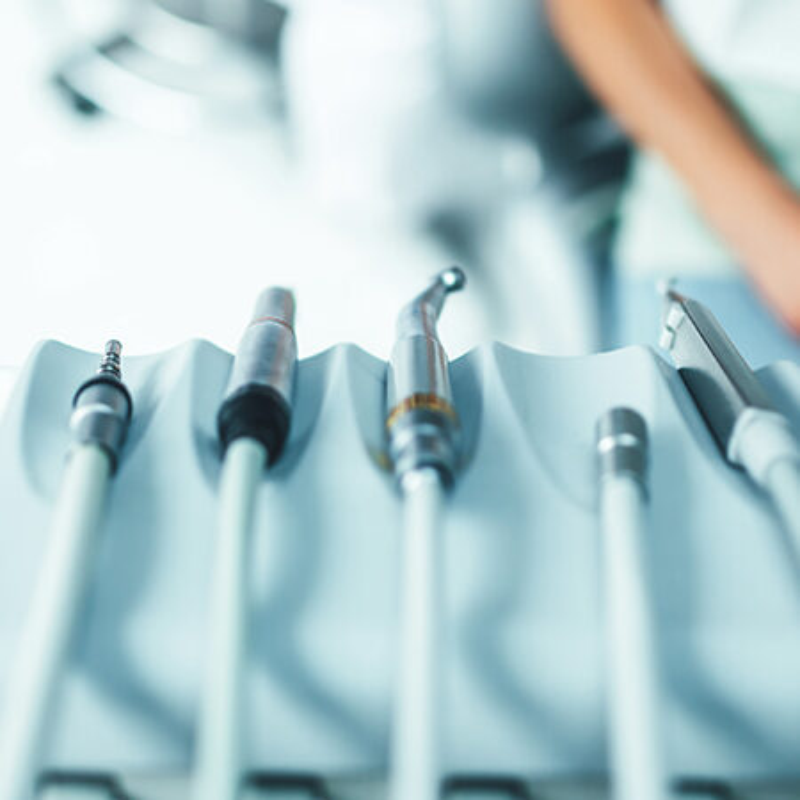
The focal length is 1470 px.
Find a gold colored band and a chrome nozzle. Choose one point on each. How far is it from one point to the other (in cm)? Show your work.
Gold colored band: at (420, 404), depth: about 51.0 cm
Chrome nozzle: at (262, 377), depth: about 51.6 cm
Difference in the image plane: about 5.6 cm
Depth difference = 51.6 - 51.0 = 0.6 cm
Total distance = sqrt(difference in the image plane^2 + depth difference^2) = sqrt(5.6^2 + 0.6^2) = 5.6 cm
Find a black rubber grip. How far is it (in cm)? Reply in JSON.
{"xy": [255, 418], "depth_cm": 50.7}
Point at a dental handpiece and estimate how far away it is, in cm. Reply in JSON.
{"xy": [424, 388], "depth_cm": 52.1}
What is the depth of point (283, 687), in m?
0.469
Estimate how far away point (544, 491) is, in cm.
51.4
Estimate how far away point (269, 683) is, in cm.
46.9
